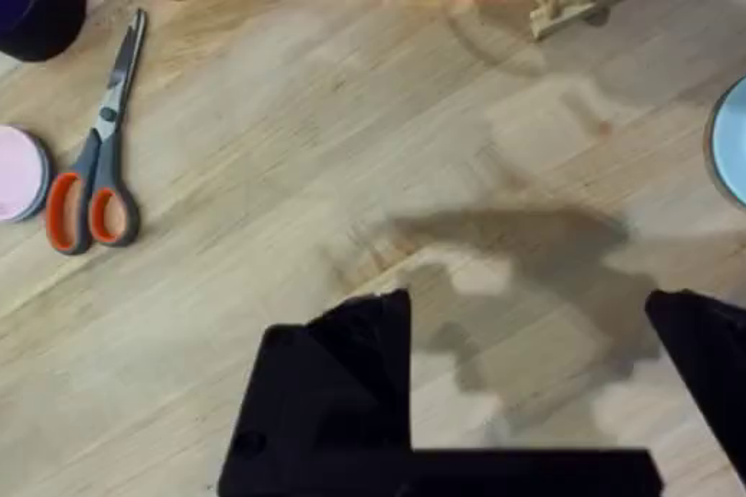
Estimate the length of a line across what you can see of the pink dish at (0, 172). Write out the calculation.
Actual size ≈ 8.0 cm
Edges: (3, 124), (3, 221)
Size in the image = 221 − 124 = 97 px
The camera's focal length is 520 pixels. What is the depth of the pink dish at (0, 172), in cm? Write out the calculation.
Depth = focal length × actual size ÷ size in the image = 520 × 8.0 ÷ 97 = 42.9 cm
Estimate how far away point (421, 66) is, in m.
0.409
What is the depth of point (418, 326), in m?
0.405
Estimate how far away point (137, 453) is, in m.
0.433
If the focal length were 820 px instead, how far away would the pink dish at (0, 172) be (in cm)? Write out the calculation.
Depth = focal length × actual size ÷ size in the image = 820 × 8.0 ÷ 97 = 67.6 cm
